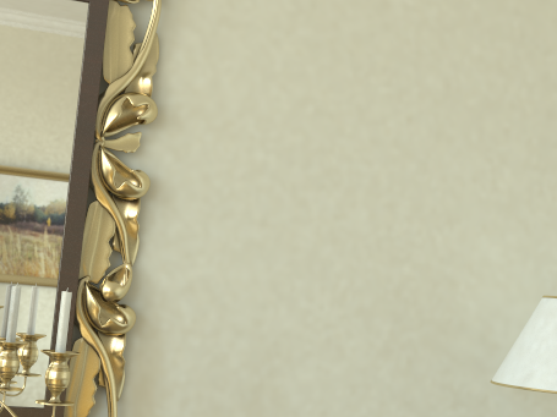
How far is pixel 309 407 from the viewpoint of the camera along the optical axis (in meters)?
2.76

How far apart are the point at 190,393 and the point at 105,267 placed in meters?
0.38

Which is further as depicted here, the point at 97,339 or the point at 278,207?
the point at 278,207

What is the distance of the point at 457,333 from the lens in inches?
114

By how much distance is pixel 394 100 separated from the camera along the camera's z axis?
2.88 m

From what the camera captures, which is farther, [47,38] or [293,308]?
[293,308]

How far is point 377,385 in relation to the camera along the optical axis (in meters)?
2.83

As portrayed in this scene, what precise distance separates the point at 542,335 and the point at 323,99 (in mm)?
820

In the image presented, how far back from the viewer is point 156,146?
105 inches

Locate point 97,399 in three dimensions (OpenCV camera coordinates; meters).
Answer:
(-0.43, 0.45, 2.60)

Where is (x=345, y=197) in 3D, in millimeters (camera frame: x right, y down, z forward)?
(176, -29, 2822)

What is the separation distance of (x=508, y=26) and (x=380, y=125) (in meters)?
0.49

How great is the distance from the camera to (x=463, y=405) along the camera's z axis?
9.51ft

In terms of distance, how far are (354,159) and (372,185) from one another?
0.28 ft

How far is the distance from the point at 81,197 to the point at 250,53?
1.88 ft

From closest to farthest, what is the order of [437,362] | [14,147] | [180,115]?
[14,147] < [180,115] < [437,362]

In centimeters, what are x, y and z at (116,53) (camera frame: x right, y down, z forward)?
(-38, -37, 262)

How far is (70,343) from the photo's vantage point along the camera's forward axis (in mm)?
2531

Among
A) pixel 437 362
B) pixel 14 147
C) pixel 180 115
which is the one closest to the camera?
pixel 14 147

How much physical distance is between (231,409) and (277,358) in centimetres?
17

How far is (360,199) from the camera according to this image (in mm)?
2836

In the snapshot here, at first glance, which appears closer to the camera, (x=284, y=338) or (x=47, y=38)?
(x=47, y=38)

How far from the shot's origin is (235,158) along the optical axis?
274 cm
